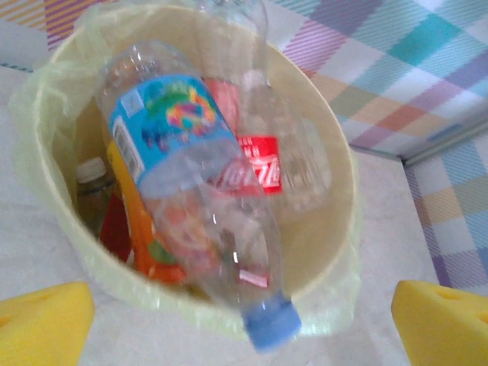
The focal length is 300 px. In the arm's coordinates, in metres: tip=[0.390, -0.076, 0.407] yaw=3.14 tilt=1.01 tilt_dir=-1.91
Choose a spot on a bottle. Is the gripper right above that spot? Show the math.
Bottle: at (206, 202)
Where the gripper would land: (106, 328)
Gap right in the picture: about 0.010 m
Gap up in the picture: about 0.058 m
Picture right, in the arm's axes = (cos(yaw), sin(yaw)) = (cos(3.14), sin(3.14)) = (-1.000, 0.002)
Picture up, in the arm's axes = (-sin(yaw), cos(yaw)) = (-0.002, -1.000)
Move = gap right * picture right + gap up * picture up = 0.010 * (-1.000, 0.002) + 0.058 * (-0.002, -1.000) = (-0.010, -0.058) m
Target = tip + move = (0.390, -0.076) + (-0.010, -0.058) = (0.380, -0.134) m
Length of the move = sqrt((-0.010)^2 + (-0.058)^2) = 0.059 m
Lined up (within 0.02 m)? 0.059 >= 0.02, so no
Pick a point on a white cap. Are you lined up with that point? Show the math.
White cap: at (92, 169)
Where the gripper would land: (106, 328)
Gap right in the picture: about -0.057 m
Gap up in the picture: about 0.149 m
Picture right, in the arm's axes = (cos(yaw), sin(yaw)) = (cos(3.14), sin(3.14)) = (-1.000, 0.002)
Picture up, in the arm's axes = (-sin(yaw), cos(yaw)) = (-0.002, -1.000)
Move = gap right * picture right + gap up * picture up = -0.057 * (-1.000, 0.002) + 0.149 * (-0.002, -1.000) = (0.057, -0.149) m
Target = tip + move = (0.390, -0.076) + (0.057, -0.149) = (0.447, -0.225) m
Length of the move = sqrt(0.057^2 + (-0.149)^2) = 0.160 m
Lined up (within 0.02 m)? 0.160 >= 0.02, so no
